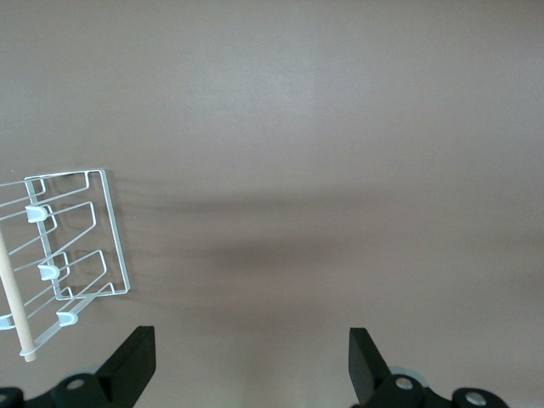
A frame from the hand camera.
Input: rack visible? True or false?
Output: True
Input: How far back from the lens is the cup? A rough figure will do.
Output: Not found
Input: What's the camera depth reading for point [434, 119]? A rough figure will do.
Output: 544 mm
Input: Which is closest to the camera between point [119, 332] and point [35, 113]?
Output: Point [35, 113]
